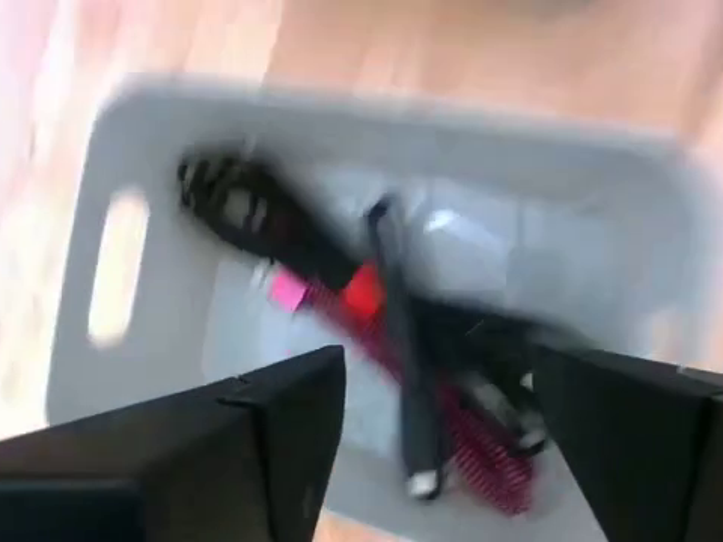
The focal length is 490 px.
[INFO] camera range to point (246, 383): 3.0 inches
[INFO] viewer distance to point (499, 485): 7.2 inches
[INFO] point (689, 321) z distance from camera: 7.3 inches
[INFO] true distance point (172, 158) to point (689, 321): 9.0 inches
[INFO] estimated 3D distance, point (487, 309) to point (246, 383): 5.3 inches
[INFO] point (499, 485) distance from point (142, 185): 7.5 inches
